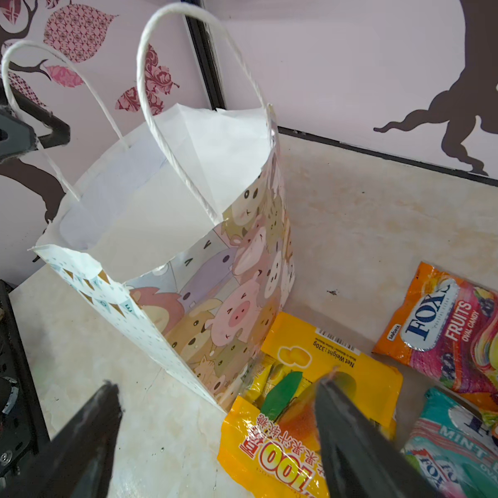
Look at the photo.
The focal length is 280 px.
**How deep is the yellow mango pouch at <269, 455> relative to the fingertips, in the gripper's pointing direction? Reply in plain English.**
Looking down the gripper's axis, the fingertips are behind the yellow mango pouch at <269, 455> by 0.088 metres.

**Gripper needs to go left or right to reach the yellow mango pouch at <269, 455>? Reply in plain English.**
In this image, the yellow mango pouch at <269, 455> sits on the gripper's right.

